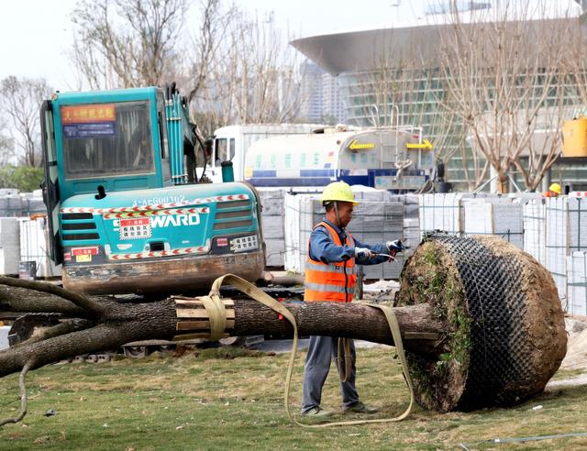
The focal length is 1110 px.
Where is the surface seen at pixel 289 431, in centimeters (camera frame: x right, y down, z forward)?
(-3, 156, 836)

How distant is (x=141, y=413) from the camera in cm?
955

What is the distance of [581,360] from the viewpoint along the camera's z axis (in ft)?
36.1

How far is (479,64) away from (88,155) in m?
29.2

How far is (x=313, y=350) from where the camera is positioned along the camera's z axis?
9.22 meters

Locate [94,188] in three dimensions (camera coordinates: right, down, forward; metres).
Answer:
(-2.36, -0.44, 13.07)

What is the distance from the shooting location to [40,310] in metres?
7.73

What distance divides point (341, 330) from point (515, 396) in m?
1.46

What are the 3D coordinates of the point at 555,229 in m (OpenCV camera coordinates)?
(3.71, 0.06, 15.65)

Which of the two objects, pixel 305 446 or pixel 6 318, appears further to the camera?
pixel 6 318

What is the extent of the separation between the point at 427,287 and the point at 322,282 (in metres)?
0.88

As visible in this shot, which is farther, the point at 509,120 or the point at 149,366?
the point at 509,120

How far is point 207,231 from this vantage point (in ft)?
40.9

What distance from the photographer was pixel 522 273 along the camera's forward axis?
8617 mm

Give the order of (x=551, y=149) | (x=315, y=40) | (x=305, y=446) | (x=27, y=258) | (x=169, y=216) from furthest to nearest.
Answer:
1. (x=315, y=40)
2. (x=551, y=149)
3. (x=27, y=258)
4. (x=169, y=216)
5. (x=305, y=446)

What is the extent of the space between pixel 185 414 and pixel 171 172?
15.7 feet

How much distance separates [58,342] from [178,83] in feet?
166

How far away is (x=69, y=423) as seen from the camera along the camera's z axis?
912 centimetres

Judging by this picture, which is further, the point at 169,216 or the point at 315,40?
the point at 315,40

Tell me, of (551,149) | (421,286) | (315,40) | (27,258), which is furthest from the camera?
(315,40)

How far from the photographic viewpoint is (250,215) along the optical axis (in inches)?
502

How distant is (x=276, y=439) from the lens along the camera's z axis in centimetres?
802

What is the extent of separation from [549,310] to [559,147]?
37.1 m
